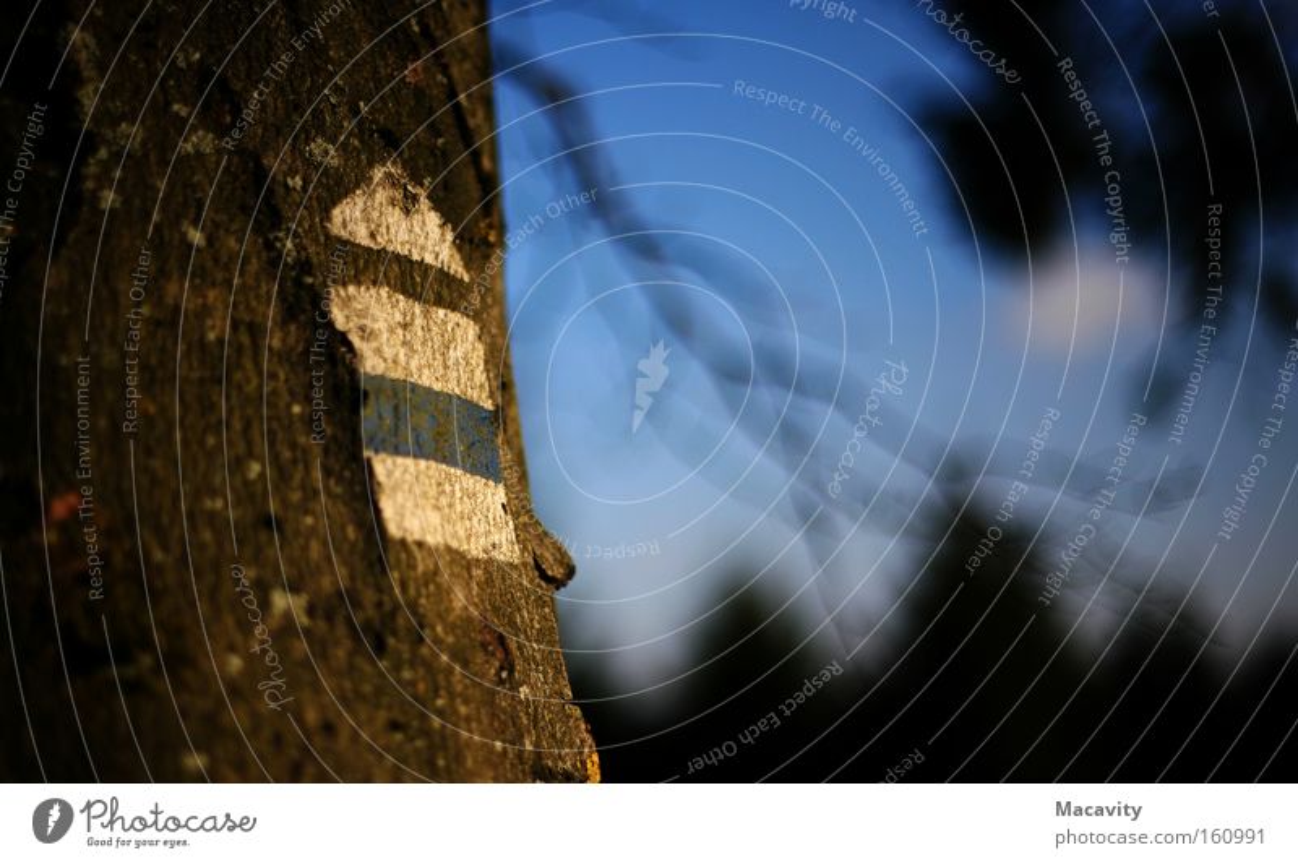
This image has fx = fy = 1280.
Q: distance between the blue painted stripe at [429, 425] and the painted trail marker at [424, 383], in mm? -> 19
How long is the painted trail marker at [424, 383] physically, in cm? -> 15.6
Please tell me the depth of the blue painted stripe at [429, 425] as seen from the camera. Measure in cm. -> 49.8
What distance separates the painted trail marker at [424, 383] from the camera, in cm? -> 50.7
